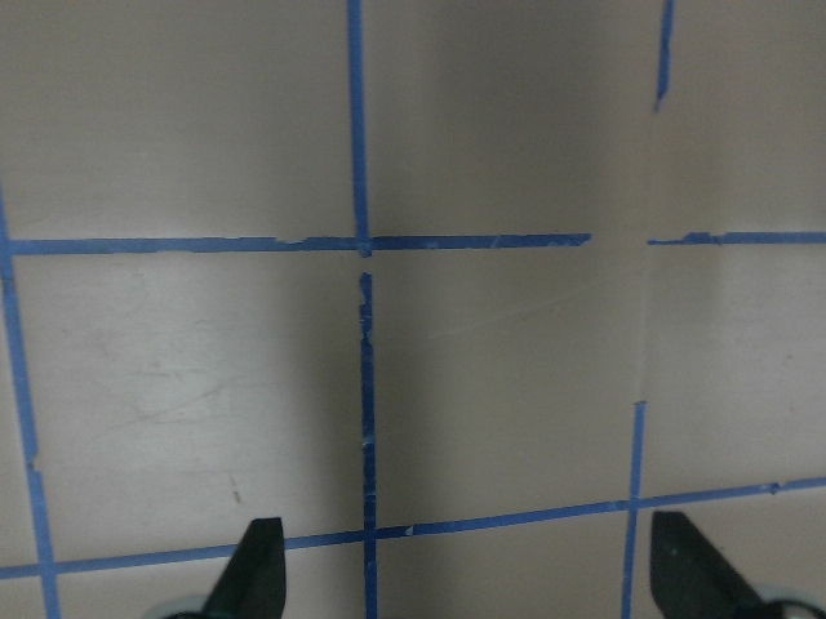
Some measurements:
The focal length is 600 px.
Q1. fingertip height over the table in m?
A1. The drop is 0.307 metres.

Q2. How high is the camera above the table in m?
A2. The camera is at 0.446 metres.

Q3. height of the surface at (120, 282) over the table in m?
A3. It's 0.000 metres up.

